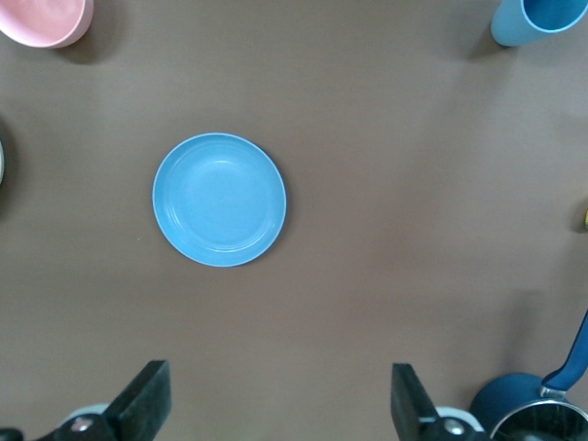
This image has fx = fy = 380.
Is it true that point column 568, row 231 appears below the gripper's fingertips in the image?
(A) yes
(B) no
B
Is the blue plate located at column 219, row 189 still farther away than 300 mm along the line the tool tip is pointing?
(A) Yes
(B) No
A
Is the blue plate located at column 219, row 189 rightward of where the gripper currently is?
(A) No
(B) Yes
A
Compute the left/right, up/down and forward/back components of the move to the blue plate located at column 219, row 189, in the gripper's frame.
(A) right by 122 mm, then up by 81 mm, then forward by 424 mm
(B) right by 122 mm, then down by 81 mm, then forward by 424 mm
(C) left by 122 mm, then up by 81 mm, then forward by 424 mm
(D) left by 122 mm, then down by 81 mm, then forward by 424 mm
C
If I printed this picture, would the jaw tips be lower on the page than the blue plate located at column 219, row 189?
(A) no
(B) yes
B
